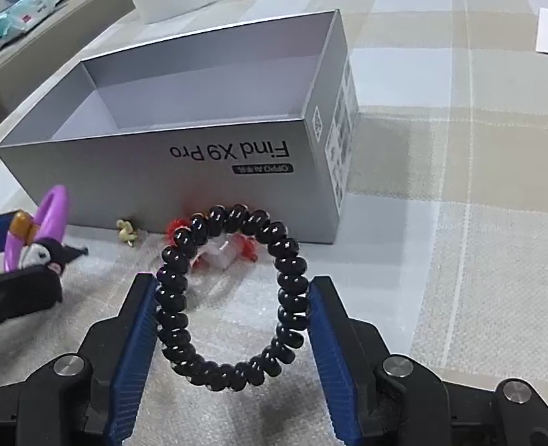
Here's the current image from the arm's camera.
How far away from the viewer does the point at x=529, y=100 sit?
7.9 in.

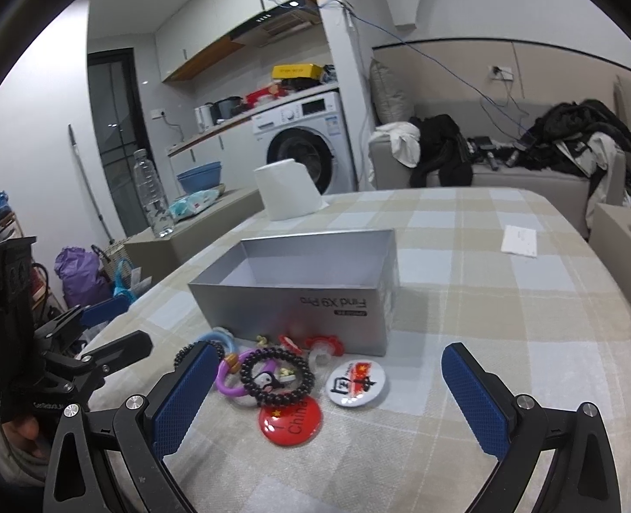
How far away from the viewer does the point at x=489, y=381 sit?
2.7 in.

